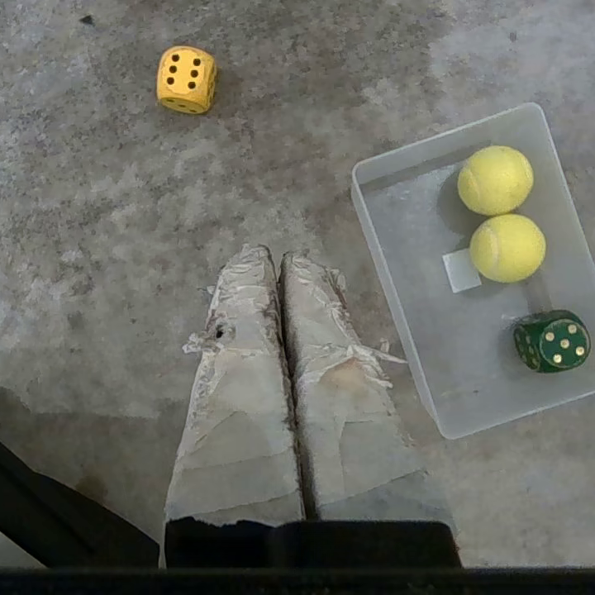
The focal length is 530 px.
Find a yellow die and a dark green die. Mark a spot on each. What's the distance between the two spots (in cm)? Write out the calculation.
Yellow die: pixel (188, 78), depth ≈ 51.4 cm
Dark green die: pixel (551, 340), depth ≈ 49.9 cm
Difference across the image ≈ 42.8 cm
Depth difference = 51.4 - 49.9 = 1.5 cm
Total distance = sqrt(difference across the image^2 + depth difference^2) = sqrt(42.8^2 + 1.5^2) = 42.8 cm
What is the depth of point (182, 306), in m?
0.57
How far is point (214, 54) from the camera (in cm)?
56.3
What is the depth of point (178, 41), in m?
0.56
